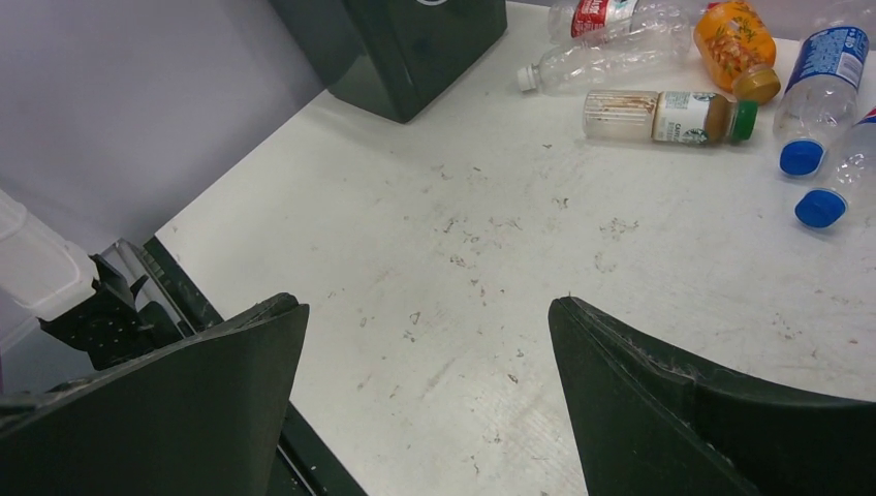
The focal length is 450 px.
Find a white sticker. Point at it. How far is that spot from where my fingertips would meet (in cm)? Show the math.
Where the fingertips would meet: at (425, 302), depth ≈ 14.9 cm
White sticker: at (683, 105), depth ≈ 46.5 cm
Forward = object depth − fingertip depth = 46.5 − 14.9 = 31.6 cm
Right of the fingertips ≈ 26.3 cm
Down from the fingertips ≈ -16.6 cm
Total distance = √(forward² + right² + down²) = √(31.6² + 26.3² + (-16.6)²) = 44.3 cm
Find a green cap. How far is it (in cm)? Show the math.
Pixel: (746, 107)
Edges: (739, 139), (749, 101)
Size in the image = √((749 − 739)² + (139 − 101)²) = 39 px
Physical size ≈ 3.7 cm
Distance = focal length × physical size ÷ size in the image = 450 × 3.7 ÷ 39 = 42.7 cm
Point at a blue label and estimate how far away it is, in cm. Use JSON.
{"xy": [835, 49], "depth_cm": 44.0}
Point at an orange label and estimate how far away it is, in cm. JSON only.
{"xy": [734, 41], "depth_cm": 48.4}
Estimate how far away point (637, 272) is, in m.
0.427
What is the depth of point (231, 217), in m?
0.668
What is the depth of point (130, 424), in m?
0.063
